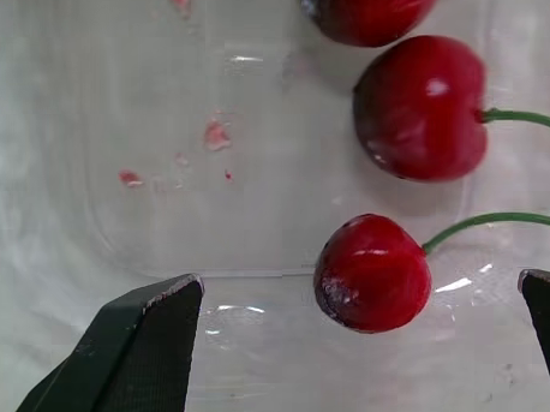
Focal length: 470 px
Question: Please report the distance between the lens and the pinched cherry at (372, 273).
A) 2.8 inches
B) 4.1 inches
Answer: B

Question: Judging by the image, how wide do you think the pinched cherry at (372, 273) is?
A) 3.2 inches
B) 1.0 inches
C) 0.6 inches
D) 1.8 inches
Answer: B

